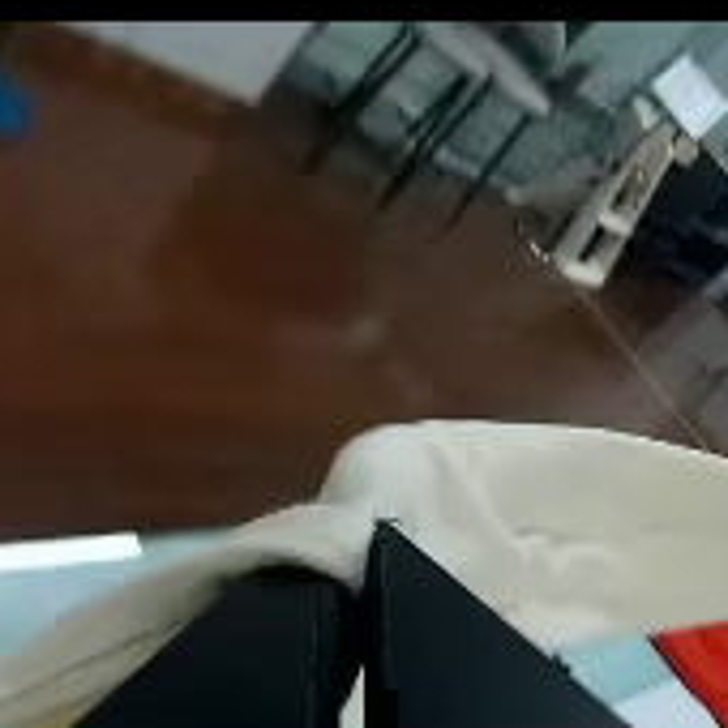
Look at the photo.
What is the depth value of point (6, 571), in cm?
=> 70.1 cm.
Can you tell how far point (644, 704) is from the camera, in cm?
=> 121.4 cm.
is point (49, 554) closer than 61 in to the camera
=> Yes.
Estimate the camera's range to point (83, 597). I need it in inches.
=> 28.9 in.
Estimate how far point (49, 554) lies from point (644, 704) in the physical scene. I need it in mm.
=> 784 mm.
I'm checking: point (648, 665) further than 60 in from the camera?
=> No.
